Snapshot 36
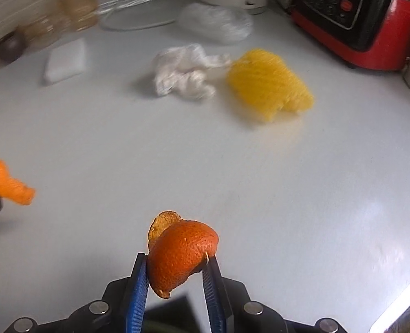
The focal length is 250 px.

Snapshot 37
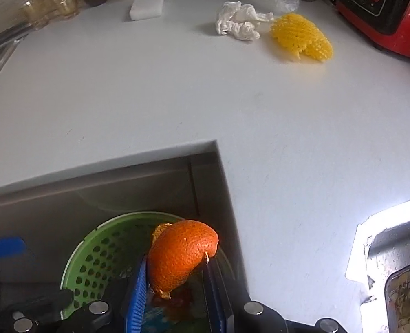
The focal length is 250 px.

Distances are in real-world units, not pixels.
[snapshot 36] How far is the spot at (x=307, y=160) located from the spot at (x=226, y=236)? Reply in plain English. I'd say 0.12m.
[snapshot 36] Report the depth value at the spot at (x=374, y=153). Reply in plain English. Depth: 0.25m.
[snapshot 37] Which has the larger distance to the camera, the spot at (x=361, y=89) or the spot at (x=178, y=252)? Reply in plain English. That's the spot at (x=361, y=89).
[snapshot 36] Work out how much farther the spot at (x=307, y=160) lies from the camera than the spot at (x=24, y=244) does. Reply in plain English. Estimated 0.05m.
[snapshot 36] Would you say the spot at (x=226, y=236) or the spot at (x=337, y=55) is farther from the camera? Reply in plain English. That would be the spot at (x=337, y=55).
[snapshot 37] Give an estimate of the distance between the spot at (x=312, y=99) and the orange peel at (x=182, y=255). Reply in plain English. Just about 0.25m.
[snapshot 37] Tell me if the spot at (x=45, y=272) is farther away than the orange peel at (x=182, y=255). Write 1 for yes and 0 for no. 1
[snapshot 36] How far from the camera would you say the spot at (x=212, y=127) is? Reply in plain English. 0.26m from the camera.
